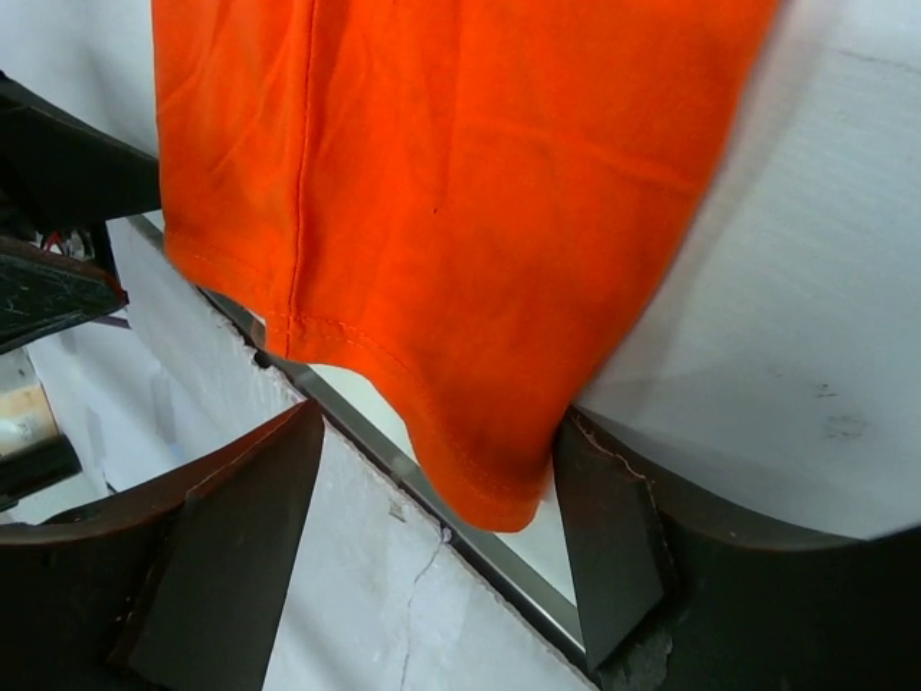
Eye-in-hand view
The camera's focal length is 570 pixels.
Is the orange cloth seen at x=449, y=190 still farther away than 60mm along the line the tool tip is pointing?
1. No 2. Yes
1

